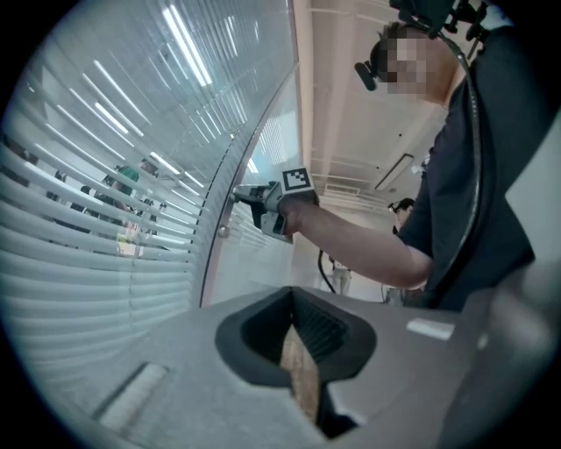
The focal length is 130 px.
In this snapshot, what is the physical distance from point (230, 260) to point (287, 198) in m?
0.31

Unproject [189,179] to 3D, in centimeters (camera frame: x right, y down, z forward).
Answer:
(-20.3, -9.4, 24.6)

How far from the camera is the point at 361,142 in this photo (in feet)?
7.94

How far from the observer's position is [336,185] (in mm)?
3584

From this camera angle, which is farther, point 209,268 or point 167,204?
point 209,268

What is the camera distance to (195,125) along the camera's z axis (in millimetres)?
222

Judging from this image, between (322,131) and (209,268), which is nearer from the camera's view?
(209,268)

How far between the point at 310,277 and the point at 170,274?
122.87 inches

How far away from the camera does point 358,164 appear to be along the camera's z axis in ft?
9.75

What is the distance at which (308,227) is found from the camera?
26.7 cm

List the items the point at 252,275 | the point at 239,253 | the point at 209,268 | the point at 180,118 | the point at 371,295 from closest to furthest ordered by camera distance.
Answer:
the point at 180,118, the point at 209,268, the point at 239,253, the point at 252,275, the point at 371,295

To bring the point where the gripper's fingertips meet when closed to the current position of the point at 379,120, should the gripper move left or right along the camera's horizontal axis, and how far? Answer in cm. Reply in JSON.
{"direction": "right", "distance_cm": 185.3}

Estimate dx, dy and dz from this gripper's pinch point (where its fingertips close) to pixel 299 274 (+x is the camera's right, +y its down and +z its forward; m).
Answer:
(0.375, 1.189, 2.889)

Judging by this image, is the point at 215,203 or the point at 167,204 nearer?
the point at 167,204

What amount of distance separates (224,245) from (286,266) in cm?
151.1

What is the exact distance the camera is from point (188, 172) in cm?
24.1

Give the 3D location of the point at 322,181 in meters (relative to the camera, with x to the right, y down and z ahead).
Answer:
(1.217, -1.272, 3.949)

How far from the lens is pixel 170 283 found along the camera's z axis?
218 mm

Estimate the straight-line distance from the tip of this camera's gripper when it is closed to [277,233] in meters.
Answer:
0.17

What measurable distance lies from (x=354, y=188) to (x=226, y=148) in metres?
4.26

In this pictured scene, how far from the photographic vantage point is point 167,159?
188mm

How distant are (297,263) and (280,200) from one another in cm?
299.9

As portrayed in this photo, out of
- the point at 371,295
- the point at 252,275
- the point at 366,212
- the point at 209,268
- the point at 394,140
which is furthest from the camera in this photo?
the point at 366,212

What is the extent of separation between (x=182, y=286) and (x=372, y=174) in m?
4.15

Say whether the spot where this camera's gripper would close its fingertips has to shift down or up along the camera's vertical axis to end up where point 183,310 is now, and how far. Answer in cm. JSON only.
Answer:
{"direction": "down", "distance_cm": 16.2}

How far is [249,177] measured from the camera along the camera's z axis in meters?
0.50

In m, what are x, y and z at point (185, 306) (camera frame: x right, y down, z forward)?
(-0.241, 0.208, 0.251)
